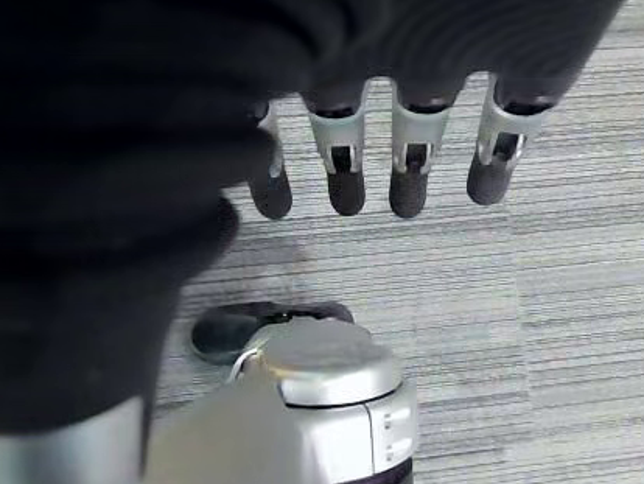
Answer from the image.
Tell me the distance from the viewpoint to the spot at (601,410). Give it in mm. Tell me briefly. Answer: Depth: 582 mm.
For the spot at (405,287) and the spot at (217,162), whose distance to the camera is larger? Tell me briefly. Answer: The spot at (405,287) sits farther back.
So how far away from us is the spot at (237,84) in this picture (mm)? Tell me briefly. Answer: Approximately 62 mm.
Depth reading at the spot at (529,346) (mm)? Tell me briefly. Answer: The depth is 583 mm.
As seen in the photo, which lies farther from the camera: the spot at (148,25) or the spot at (232,472)? Tell me briefly. Answer: The spot at (232,472) is further away.
How far is the spot at (529,346) away from the spot at (217,162) (mm)? Tell me briefly. Answer: Just about 598 mm.
